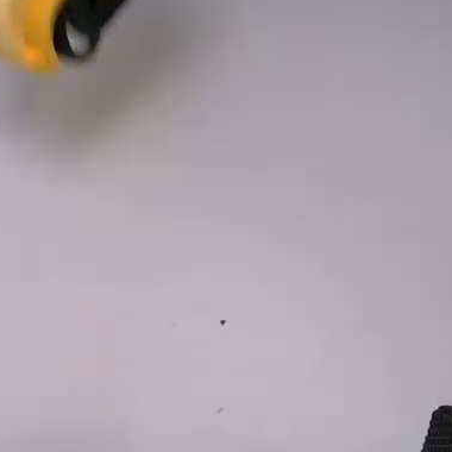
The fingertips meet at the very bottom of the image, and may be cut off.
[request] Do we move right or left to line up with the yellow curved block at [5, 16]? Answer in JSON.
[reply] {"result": "left"}
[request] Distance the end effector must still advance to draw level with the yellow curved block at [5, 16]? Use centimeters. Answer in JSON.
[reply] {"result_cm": 14}
